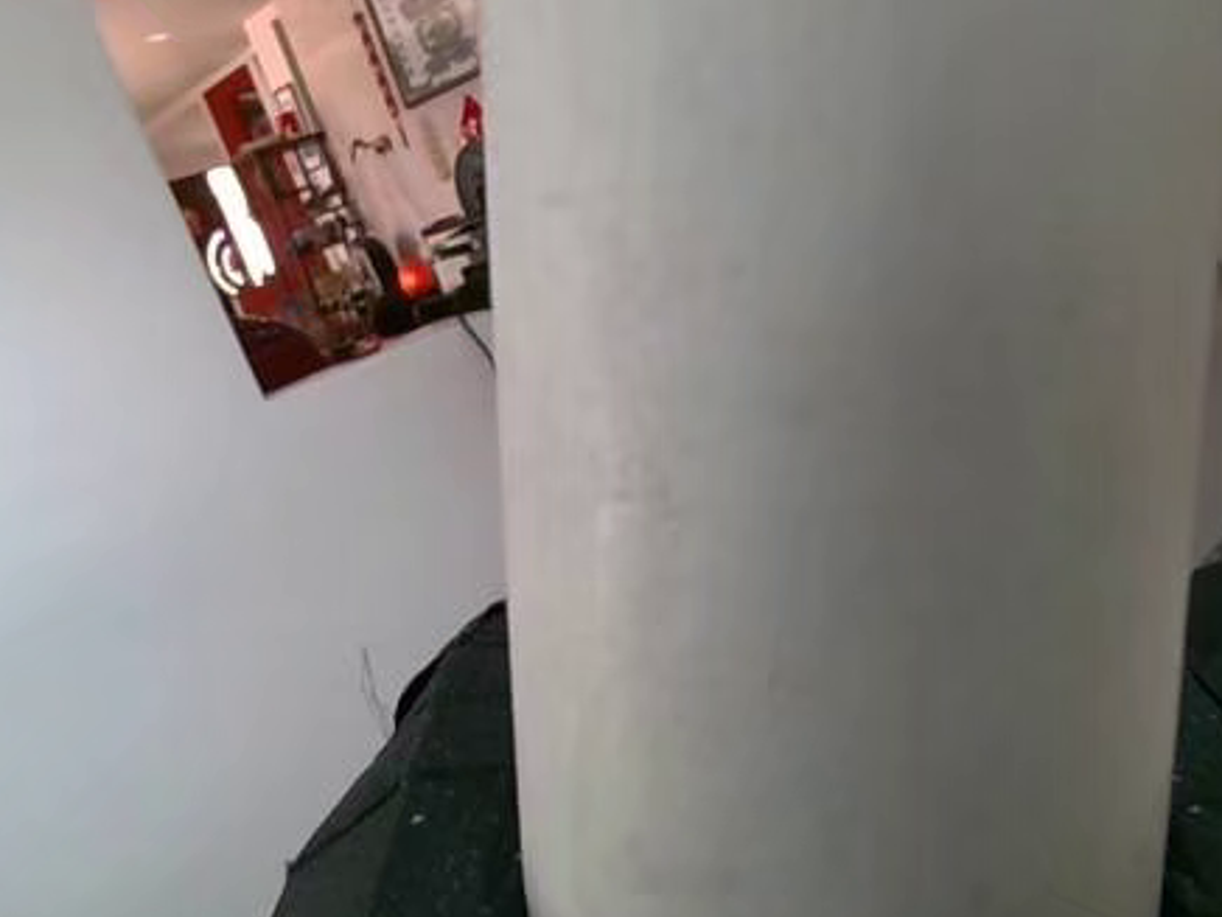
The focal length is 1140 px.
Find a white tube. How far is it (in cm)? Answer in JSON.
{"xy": [856, 96], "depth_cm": 5.0}
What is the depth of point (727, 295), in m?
0.052
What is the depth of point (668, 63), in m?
0.051
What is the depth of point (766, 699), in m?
0.053
